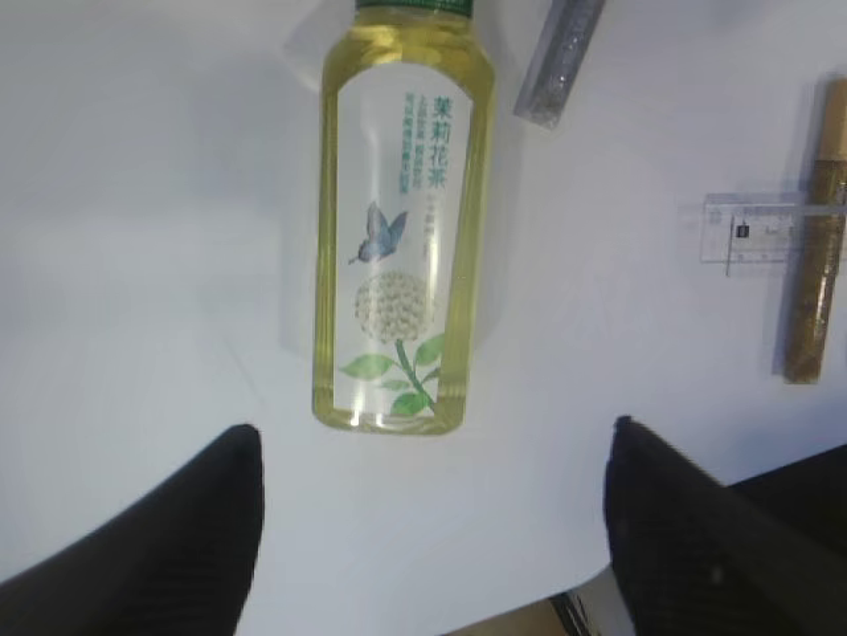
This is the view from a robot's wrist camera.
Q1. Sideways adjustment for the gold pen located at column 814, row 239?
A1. 6.3 inches right

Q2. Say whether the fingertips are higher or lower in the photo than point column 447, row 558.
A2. higher

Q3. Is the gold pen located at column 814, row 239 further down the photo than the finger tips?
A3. no

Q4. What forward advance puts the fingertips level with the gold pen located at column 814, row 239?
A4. 6.6 inches

